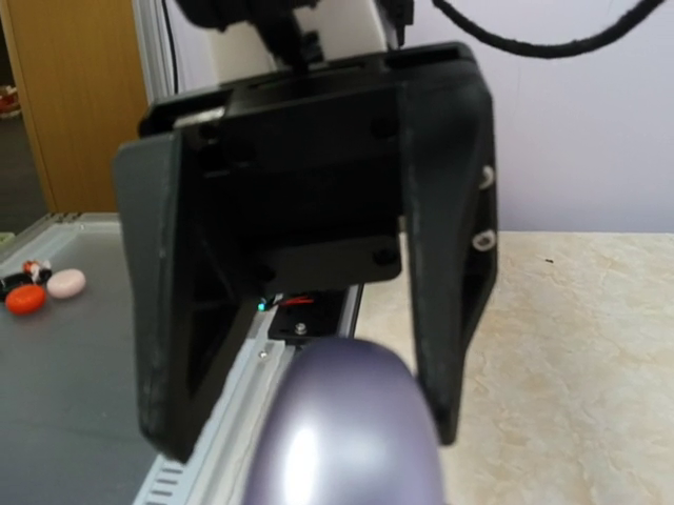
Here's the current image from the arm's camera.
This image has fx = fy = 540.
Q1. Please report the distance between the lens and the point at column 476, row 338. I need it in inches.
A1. Approximately 20.1 inches.

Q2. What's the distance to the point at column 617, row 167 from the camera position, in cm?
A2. The point at column 617, row 167 sits about 70.5 centimeters away.

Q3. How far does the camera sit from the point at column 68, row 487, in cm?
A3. It's 36.8 centimeters away.

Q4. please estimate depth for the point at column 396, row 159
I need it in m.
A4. Depth: 0.146 meters.

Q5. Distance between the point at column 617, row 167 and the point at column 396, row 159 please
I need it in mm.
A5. 686 millimeters or so.

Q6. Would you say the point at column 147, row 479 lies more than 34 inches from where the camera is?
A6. no

